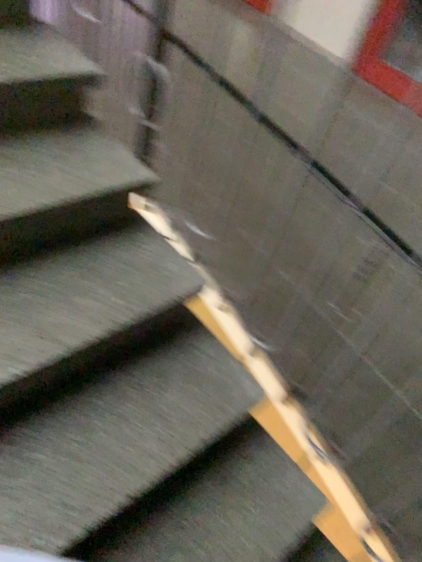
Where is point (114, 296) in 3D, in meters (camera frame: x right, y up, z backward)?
(-0.24, -0.05, -1.16)

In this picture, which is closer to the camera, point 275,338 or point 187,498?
point 187,498

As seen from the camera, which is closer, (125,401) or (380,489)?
(125,401)

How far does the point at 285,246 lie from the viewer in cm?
259

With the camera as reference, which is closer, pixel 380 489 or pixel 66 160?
pixel 66 160

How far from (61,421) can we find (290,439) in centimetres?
64

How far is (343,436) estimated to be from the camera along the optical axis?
1.92 m

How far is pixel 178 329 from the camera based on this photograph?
1.28 m

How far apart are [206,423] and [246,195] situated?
196cm

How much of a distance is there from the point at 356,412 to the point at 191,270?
3.75 feet

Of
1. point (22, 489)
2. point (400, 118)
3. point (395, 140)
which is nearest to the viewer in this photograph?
point (22, 489)

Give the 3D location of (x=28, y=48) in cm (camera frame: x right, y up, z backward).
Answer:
(-52, 64, -132)

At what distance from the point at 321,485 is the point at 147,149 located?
2297 mm

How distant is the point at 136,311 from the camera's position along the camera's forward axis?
1182mm

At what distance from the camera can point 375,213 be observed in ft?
10.4

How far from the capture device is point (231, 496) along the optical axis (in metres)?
1.20

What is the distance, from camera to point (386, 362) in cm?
222

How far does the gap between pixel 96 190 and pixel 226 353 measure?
23.2 inches

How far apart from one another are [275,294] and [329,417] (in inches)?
26.1

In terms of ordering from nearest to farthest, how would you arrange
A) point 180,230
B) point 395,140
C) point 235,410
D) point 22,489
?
point 22,489 < point 235,410 < point 180,230 < point 395,140

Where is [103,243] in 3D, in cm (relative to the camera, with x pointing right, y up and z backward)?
(-29, 9, -128)

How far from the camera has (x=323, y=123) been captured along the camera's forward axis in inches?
157

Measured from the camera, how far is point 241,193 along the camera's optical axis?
2.92 m
